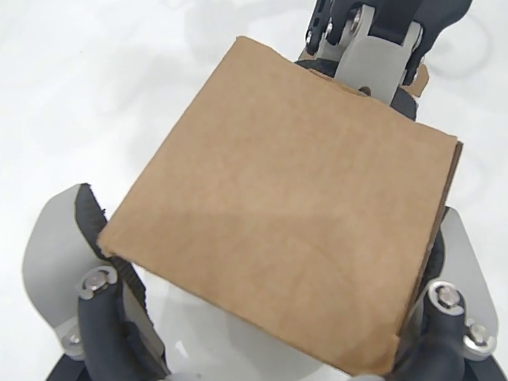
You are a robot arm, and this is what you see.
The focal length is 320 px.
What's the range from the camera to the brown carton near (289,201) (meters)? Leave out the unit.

0.089

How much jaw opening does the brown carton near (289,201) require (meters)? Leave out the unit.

0.084

